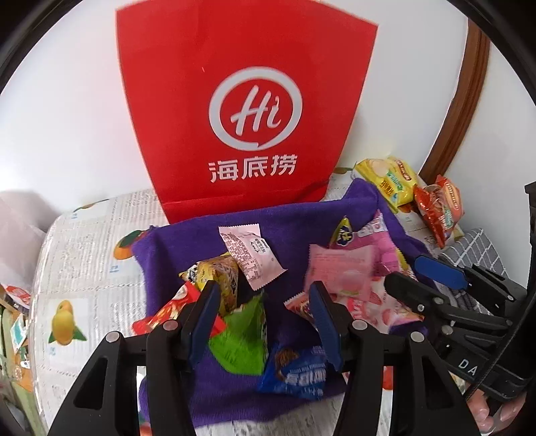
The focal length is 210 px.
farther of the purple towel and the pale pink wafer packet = the purple towel
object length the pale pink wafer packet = 3 in
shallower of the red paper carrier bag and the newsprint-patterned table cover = the red paper carrier bag
